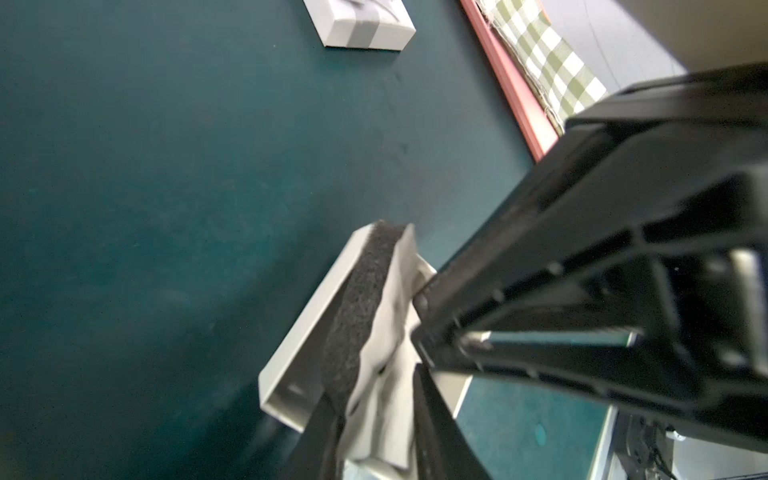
For the jaws to reach the small box @ 372,24, they need to travel 0.2 inches left, 4.8 inches up and 6.0 inches forward.
